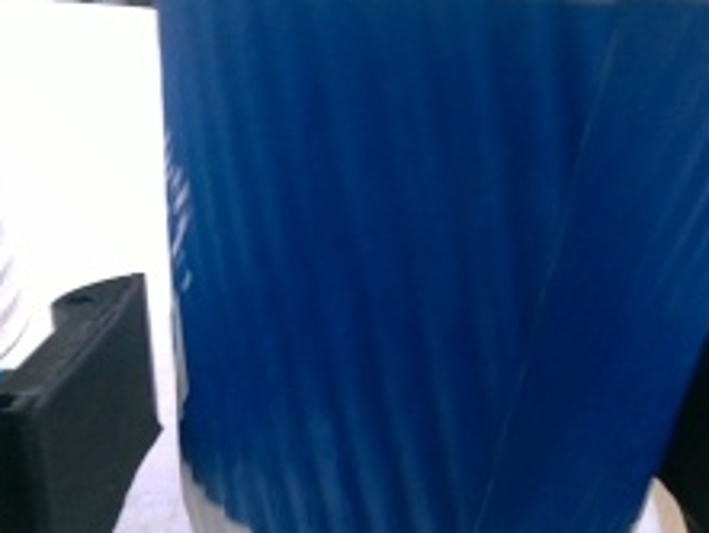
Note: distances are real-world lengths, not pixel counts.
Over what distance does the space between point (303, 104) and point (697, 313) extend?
4.2 centimetres

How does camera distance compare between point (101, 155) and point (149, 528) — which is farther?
point (101, 155)

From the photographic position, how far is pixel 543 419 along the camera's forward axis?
0.205 feet

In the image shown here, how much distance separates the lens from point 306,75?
0.065 metres

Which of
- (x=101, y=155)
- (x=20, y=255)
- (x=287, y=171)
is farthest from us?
(x=101, y=155)

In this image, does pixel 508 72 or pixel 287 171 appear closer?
pixel 508 72

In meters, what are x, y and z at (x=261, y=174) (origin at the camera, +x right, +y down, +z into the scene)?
(-0.010, -0.009, 0.072)

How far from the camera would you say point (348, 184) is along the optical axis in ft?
0.222

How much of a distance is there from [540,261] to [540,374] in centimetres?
1.1

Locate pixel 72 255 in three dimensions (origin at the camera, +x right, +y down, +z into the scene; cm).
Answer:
(-11.8, -0.5, 28.6)

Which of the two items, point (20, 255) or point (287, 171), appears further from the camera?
point (20, 255)

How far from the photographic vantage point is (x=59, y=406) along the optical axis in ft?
0.247

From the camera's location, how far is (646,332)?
0.205 ft

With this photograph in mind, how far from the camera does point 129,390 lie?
9.8 centimetres

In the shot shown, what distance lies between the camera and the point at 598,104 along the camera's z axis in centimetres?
5.1

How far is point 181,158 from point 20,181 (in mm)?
284

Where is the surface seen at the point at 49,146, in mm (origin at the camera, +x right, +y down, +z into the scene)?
(-156, -61, 354)

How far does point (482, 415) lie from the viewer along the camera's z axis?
0.061 metres

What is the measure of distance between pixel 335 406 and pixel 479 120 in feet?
0.093

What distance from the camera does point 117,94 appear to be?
0.405m

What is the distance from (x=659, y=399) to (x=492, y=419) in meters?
0.020

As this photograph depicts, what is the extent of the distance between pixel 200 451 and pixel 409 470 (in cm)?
2.7

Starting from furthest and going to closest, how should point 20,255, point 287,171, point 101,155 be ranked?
point 101,155, point 20,255, point 287,171
